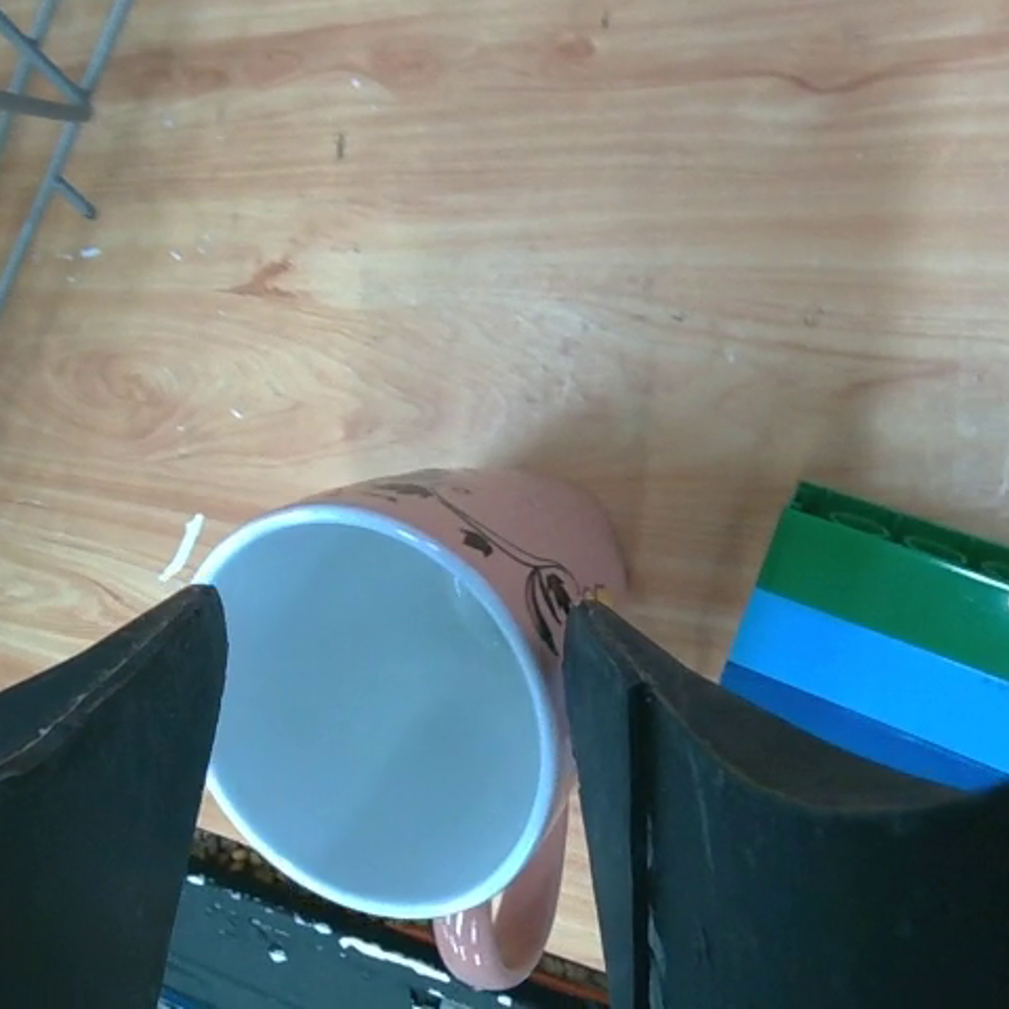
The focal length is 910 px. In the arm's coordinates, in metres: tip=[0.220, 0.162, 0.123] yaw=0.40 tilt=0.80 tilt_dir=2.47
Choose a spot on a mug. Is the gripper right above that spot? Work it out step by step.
Mug: pixel (400, 587)
Where the gripper would land: (566, 505)
Error right in the image ≈ -0.025 m
Error up in the image ≈ -0.013 m
Image right, in the arm's axes = (cos(yaw), sin(yaw)) = (cos(0.40), sin(0.40)) = (0.921, 0.389)
Image up, in the arm's axes = (-sin(yaw), cos(yaw)) = (-0.389, 0.921)
Move = error right × image right + error up × image up = -0.025 × (0.921, 0.389) + (-0.013) × (-0.389, 0.921) = (-0.018, -0.022) m
New position = tip + move = (0.220, 0.162) + (-0.018, -0.022) = (0.202, 0.140) m
Distance to move = √((-0.018)² + (-0.022)²) = 0.028 m
Lined up (within 0.02 m)? 0.028 ≥ 0.02, so no
